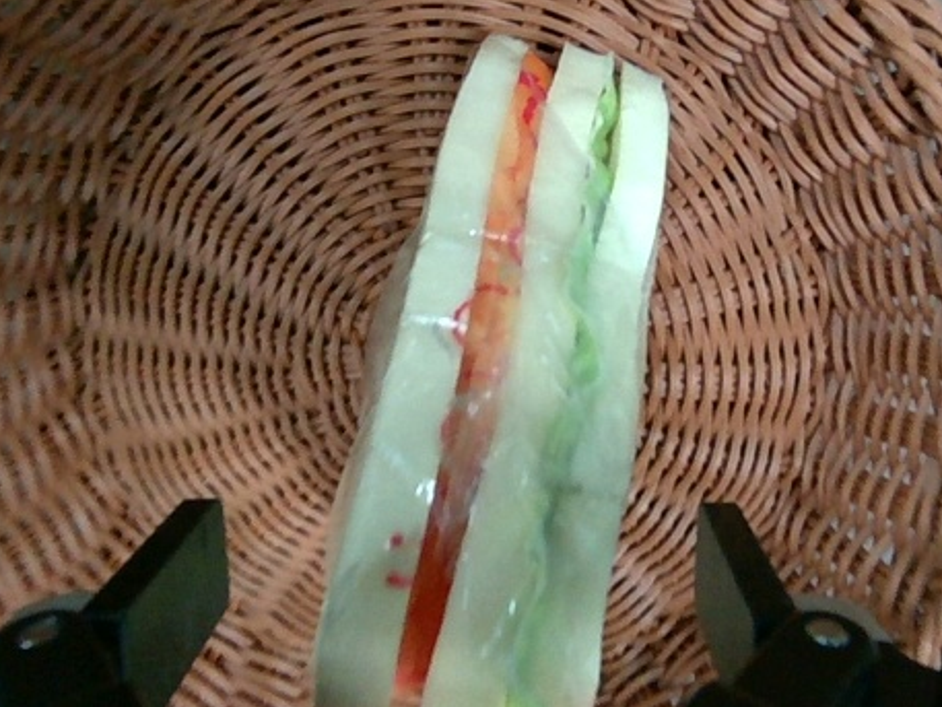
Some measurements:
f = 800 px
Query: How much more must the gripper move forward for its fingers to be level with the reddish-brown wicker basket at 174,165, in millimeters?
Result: 71 millimeters
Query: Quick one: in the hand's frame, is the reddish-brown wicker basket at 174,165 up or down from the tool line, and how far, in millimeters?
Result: 67 millimeters up
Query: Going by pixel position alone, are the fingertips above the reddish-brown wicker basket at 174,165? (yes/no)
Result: no
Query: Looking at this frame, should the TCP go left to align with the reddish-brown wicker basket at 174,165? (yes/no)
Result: yes
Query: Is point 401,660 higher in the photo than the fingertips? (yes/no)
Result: no
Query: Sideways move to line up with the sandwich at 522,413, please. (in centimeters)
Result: 1.1 centimeters to the right
